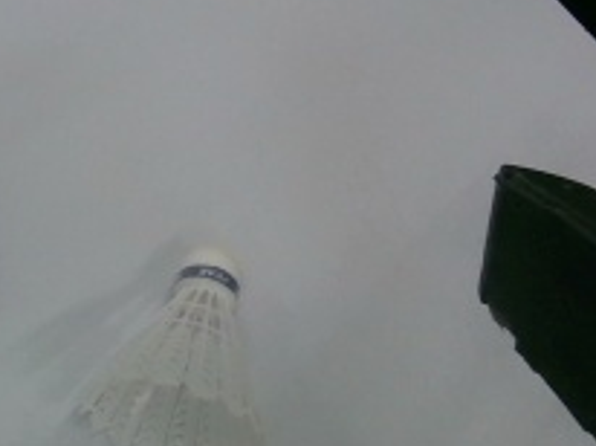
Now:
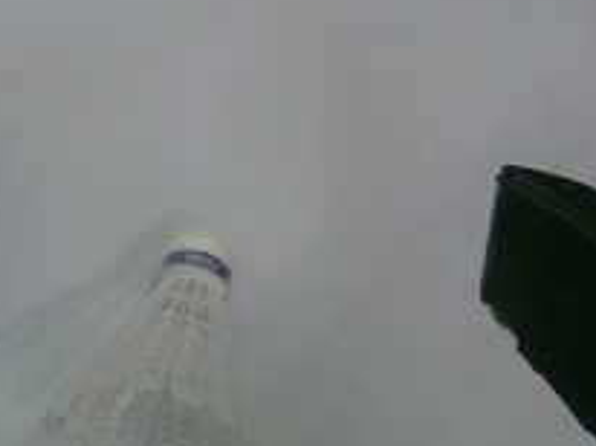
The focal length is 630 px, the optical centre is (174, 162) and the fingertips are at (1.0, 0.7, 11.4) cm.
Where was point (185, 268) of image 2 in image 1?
[198, 281]
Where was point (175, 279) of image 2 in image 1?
[189, 291]
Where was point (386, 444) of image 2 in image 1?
[383, 442]
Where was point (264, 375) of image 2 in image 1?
[270, 377]
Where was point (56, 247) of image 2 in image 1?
[80, 260]
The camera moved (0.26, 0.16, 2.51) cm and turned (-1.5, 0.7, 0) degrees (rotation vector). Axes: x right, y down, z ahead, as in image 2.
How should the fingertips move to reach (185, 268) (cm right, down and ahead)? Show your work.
Same point in image 1: (198, 281)
Lens distortion: small
With the camera's turn undone = (198, 281) rotated by (1.5, -0.7, 0) degrees = (190, 264)
Shift in x = 190 - 185 = 5 px, too small to triangulate
Depth by eye ≈ 22.1 cm
Right of the camera = (x - centre x) · depth / focal length = (185 - 174) · 22.1 / 630 = 0.4 cm
Down from the camera = (y - centre y) · depth / focal length = (268 - 162) · 22.1 / 630 = 3.7 cm
Offset = (right, down, depth) - fingertips = (0.4, 3.7, 22.1) - (1.0, 0.7, 11.4) = (-0.6, 3.0, 10.7) cm
Is that point where the fingertips would close? no
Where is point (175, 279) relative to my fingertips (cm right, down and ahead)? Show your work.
Same point in image 1: (189, 291)
Lens distortion: small
With the camera's turn undone = (189, 291) rotated by (1.5, -0.7, 0) degrees = (181, 274)
Shift in x = 181 - 175 = 6 px, too small to triangulate
Depth by eye ≈ 22.0 cm
Right of the camera = (x - centre x) · depth / focal length = (175 - 174) · 22.0 / 630 = 0.0 cm
Down from the camera = (y - centre y) · depth / focal length = (279 - 162) · 22.0 / 630 = 4.1 cm
Offset = (right, down, depth) - fingertips = (0.0, 4.1, 22.0) - (1.0, 0.7, 11.4) = (-1.0, 3.4, 10.6) cm
Is that point where the fingertips would close? no
